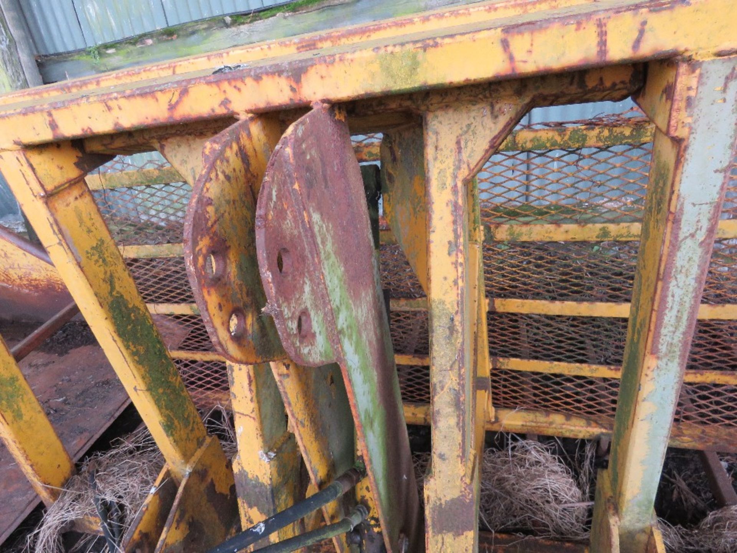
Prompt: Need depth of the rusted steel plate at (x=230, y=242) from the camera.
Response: 942 millimetres

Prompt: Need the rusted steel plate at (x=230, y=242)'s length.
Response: 380 millimetres

